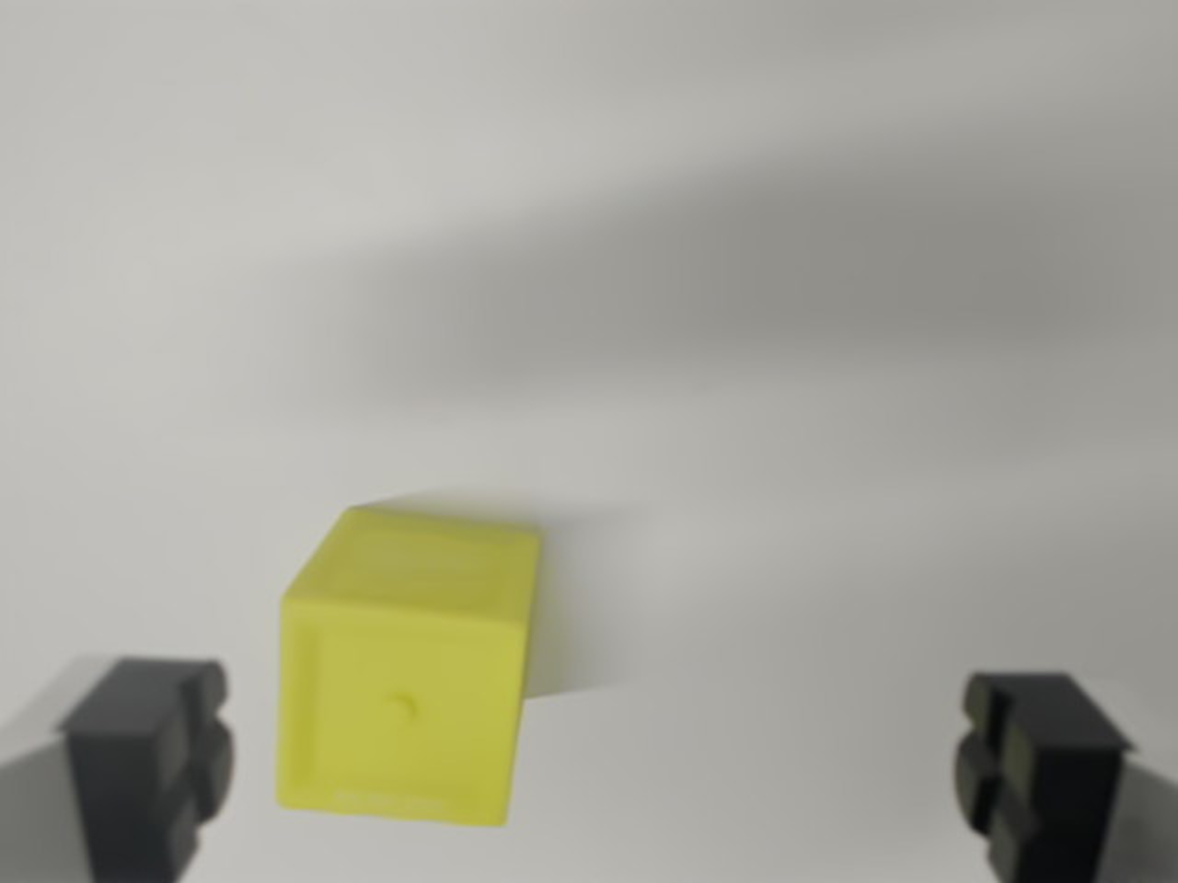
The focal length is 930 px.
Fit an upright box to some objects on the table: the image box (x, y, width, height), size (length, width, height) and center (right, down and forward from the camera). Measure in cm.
1. yellow cube: [278, 506, 261, 320]; [5.5, 5.3, 5.3]; [-4.2, 5.3, 23.5] cm

